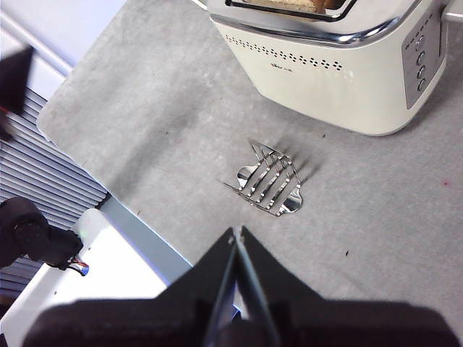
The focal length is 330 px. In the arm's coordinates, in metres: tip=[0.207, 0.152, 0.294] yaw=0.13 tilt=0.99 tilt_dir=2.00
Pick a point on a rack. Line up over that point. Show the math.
Rack: pixel (269, 183)
Going straight down, the gripper lands at: (345, 333)
Gap right in the picture ≈ -0.071 m
Gap up in the picture ≈ 0.193 m
Picture right, in the arm's axes = (cos(yaw), sin(yaw)) = (cos(0.13), sin(0.13)) = (0.992, 0.130)
Picture up, in the arm's axes = (-sin(yaw), cos(yaw)) = (-0.130, 0.992)
Move = gap right × picture right + gap up × picture up = -0.071 × (0.992, 0.130) + 0.193 × (-0.130, 0.992) = (-0.096, 0.182) m
New position = tip + move = (0.207, 0.152) + (-0.096, 0.182) = (0.111, 0.334) m
Length of the move = √((-0.096)² + 0.182²) = 0.206 m
Lined up to begin with (within 0.02 m)? 0.206 ≥ 0.02, so no
